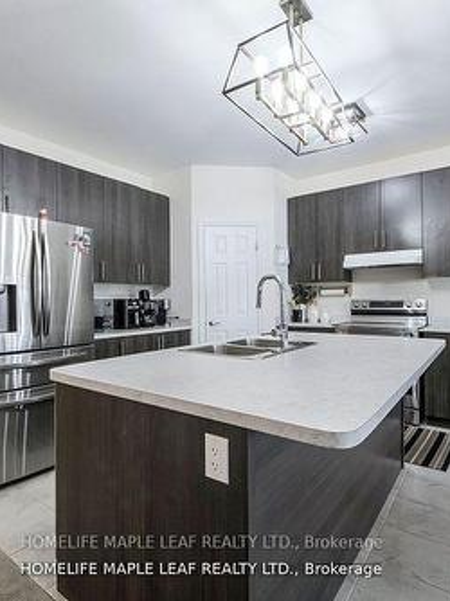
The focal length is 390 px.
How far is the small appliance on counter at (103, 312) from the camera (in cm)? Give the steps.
Edge pixels: (103, 298), (103, 330)
Physical size ≈ 34.3 cm
Size in pixels = 330 - 298 = 32 px
Depth = focal length * physical size / size in pixels = 390 * 34.3 / 32 = 418.0 cm
